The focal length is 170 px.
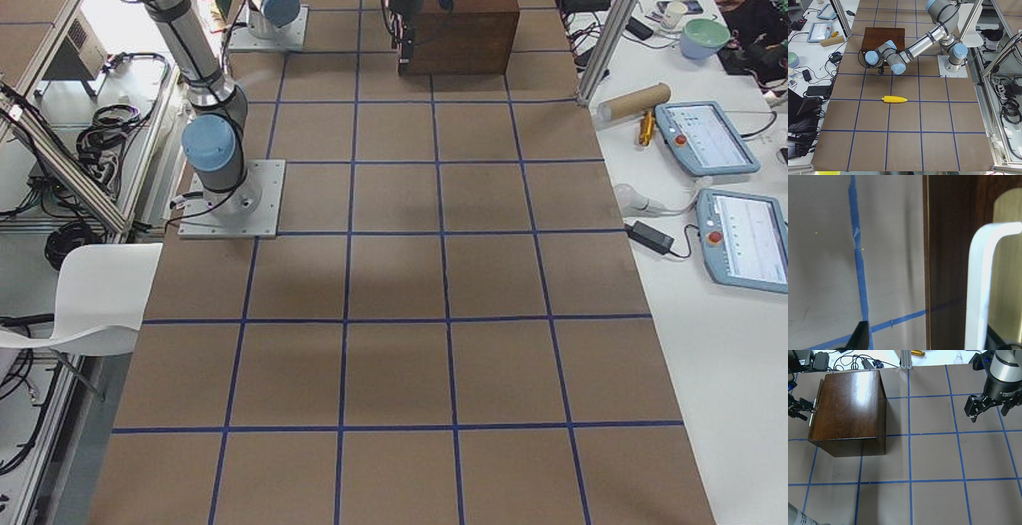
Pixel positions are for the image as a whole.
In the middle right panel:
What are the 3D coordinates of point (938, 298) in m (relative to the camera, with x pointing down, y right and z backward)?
(0.053, 0.049, -0.255)

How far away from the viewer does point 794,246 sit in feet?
0.615

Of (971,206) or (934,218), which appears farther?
(934,218)

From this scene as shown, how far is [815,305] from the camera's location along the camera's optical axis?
21.0cm

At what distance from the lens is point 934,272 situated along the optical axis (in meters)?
0.253

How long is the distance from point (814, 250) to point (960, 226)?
17.0cm

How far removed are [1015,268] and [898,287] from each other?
0.541 feet

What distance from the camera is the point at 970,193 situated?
17.2 centimetres

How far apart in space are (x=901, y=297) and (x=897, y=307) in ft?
0.058

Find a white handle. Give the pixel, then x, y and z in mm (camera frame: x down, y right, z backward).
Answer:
[978, 285], at (16, 54, -126)

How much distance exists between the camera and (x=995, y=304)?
0.142 m

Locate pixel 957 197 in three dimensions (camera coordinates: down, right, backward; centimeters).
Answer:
(-7.4, 5.7, -18.9)

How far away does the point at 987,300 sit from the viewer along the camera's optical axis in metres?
0.123

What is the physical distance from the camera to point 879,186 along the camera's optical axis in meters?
0.218

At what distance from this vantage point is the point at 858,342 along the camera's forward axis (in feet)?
0.385

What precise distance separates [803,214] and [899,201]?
0.119 m

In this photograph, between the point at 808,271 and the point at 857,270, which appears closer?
the point at 808,271

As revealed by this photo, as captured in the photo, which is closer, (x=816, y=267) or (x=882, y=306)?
(x=816, y=267)
